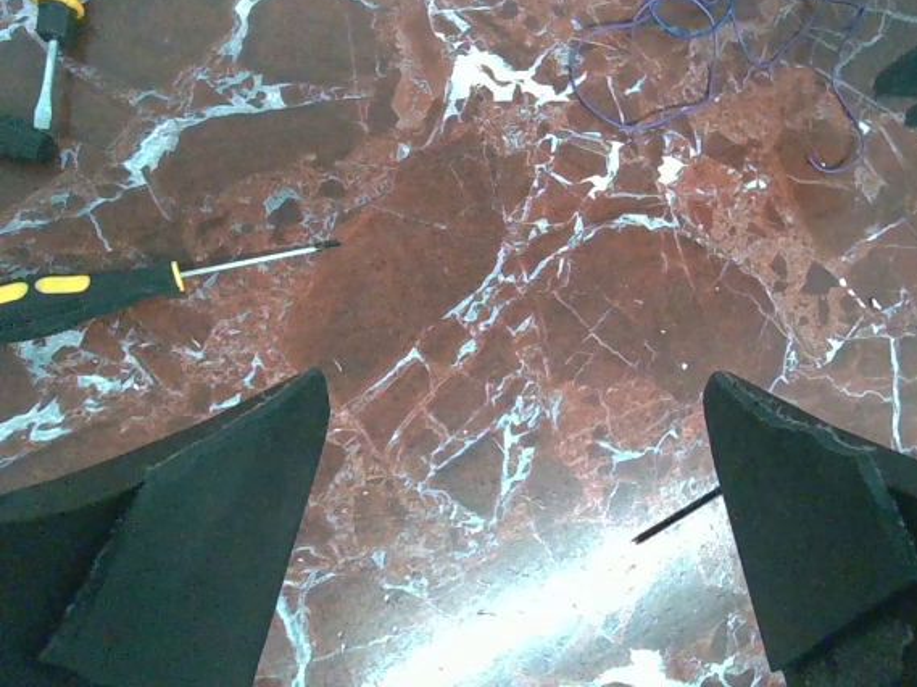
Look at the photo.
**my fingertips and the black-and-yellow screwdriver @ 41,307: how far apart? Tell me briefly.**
The distance from the fingertips to the black-and-yellow screwdriver @ 41,307 is 8.7 in.

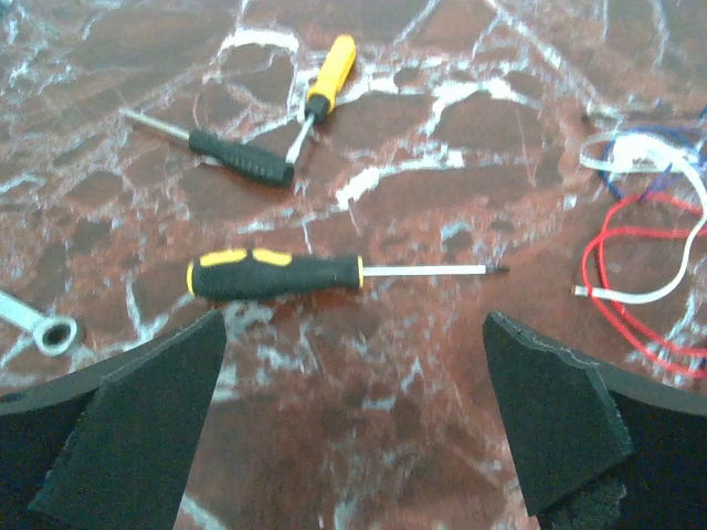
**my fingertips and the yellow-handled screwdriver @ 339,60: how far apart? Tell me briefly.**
The distance from the fingertips to the yellow-handled screwdriver @ 339,60 is 8.9 in.

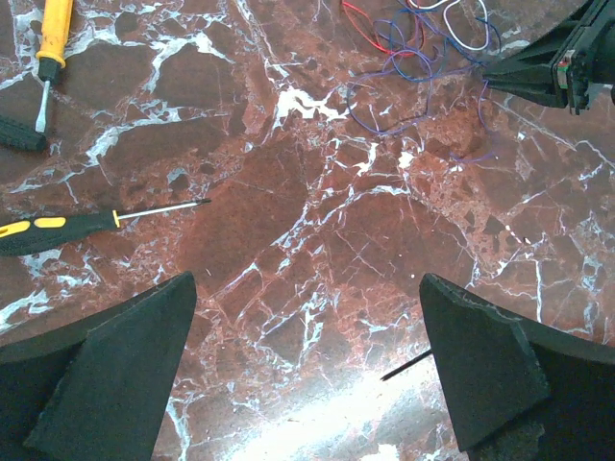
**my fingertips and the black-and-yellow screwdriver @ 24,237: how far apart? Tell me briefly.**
The distance from the fingertips to the black-and-yellow screwdriver @ 24,237 is 8.8 in.

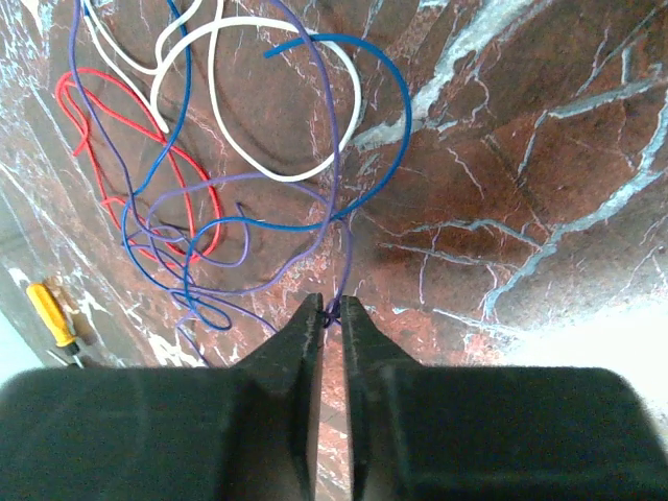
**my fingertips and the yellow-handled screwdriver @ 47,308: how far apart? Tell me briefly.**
The distance from the fingertips to the yellow-handled screwdriver @ 47,308 is 16.3 in.

